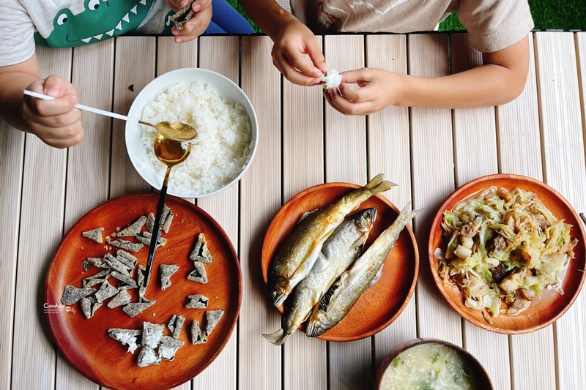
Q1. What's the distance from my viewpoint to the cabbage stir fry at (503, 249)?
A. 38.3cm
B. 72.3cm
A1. B

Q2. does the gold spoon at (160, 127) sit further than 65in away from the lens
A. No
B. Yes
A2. A

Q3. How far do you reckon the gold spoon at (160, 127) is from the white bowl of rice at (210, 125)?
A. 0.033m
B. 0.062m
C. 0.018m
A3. B

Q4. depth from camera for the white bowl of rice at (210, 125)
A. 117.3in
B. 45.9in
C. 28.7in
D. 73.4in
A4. C

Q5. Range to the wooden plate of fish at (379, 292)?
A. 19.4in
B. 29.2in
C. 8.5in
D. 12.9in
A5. B

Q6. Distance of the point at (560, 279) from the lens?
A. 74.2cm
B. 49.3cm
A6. A

